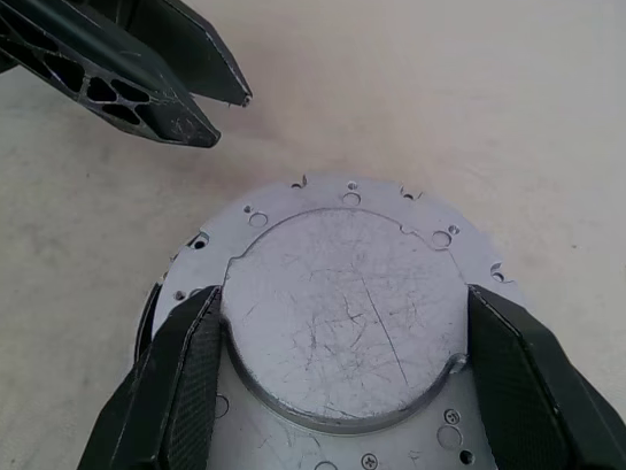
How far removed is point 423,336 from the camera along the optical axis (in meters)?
0.094

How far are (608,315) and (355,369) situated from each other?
0.116 m

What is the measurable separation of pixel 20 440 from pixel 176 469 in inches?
3.30

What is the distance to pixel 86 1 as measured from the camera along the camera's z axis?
0.130 m

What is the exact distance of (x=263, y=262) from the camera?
0.104 metres

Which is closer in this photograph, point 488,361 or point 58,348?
point 488,361

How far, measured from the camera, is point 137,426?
0.062 metres

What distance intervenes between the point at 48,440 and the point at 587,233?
0.196m

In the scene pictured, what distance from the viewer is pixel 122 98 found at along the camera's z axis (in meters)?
0.119

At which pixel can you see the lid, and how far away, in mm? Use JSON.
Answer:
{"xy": [334, 340], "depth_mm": 92}

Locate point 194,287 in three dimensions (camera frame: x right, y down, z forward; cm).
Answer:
(-2.7, 1.2, 10.3)

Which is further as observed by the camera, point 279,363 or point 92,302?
point 92,302

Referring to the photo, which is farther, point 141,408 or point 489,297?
point 489,297

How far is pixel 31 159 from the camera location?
0.598 ft

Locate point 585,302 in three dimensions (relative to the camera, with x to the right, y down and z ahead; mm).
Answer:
(94, 24, 161)

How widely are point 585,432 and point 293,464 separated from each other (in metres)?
0.048

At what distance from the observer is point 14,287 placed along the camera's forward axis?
5.76 inches

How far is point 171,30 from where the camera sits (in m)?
0.150
